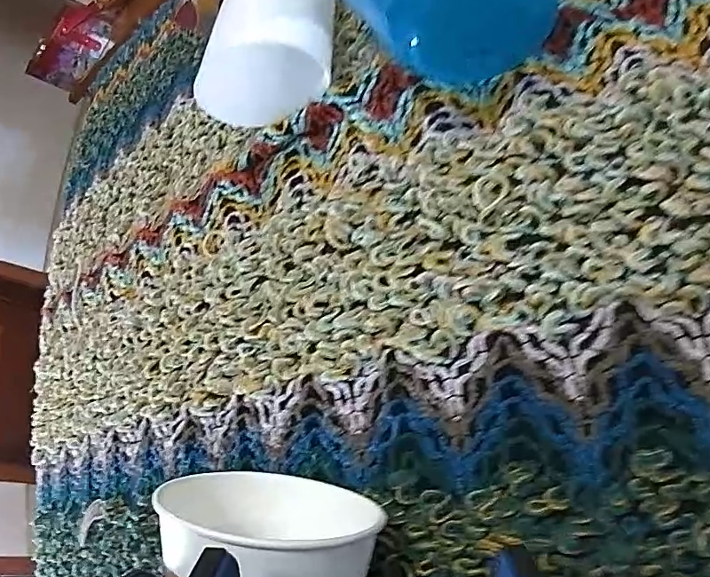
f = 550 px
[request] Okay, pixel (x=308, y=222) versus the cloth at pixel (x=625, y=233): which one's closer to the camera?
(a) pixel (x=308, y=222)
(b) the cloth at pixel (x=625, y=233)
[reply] (b)
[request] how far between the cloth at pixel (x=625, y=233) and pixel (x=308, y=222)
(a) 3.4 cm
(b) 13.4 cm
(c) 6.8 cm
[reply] (b)
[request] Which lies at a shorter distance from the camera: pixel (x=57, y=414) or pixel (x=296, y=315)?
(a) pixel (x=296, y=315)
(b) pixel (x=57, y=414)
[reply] (a)
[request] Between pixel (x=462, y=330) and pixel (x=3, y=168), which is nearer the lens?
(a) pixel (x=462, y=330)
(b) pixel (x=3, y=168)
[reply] (a)
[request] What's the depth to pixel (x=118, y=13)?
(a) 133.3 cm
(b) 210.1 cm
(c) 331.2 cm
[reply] (a)
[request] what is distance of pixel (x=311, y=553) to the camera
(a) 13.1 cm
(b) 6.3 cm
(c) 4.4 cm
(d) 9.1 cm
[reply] (a)
